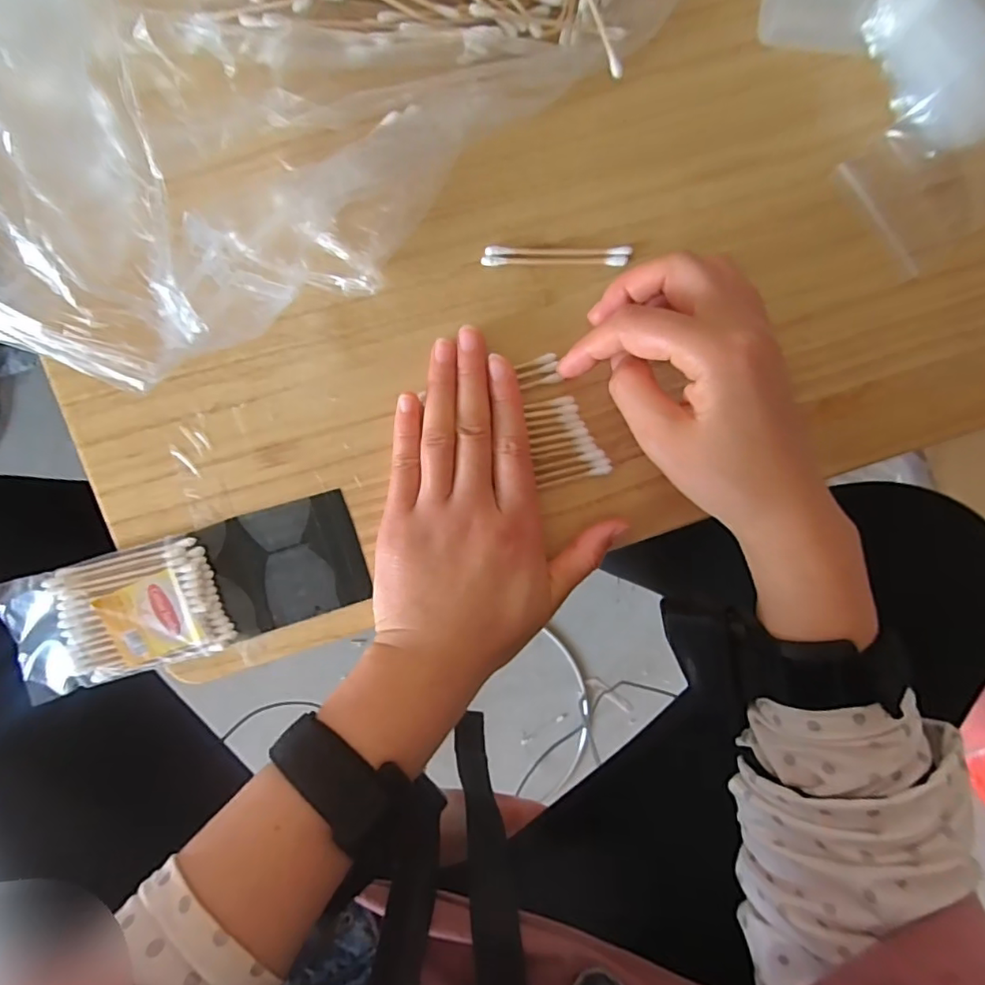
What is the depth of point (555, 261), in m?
0.269
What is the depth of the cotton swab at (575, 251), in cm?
27.1
